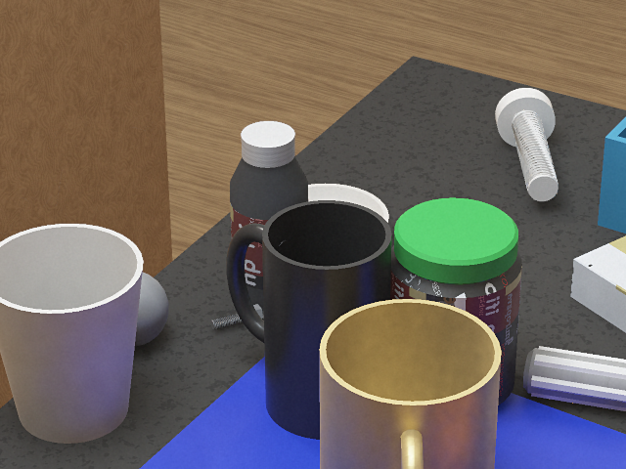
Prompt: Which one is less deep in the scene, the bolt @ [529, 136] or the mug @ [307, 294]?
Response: The mug

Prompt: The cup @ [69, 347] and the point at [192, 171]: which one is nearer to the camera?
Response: The cup @ [69, 347]

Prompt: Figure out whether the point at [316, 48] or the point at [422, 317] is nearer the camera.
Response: The point at [422, 317]

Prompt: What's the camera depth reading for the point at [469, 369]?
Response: 0.958 meters

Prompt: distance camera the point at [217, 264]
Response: 1.163 meters

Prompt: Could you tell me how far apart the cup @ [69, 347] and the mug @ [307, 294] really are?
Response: 0.122 meters

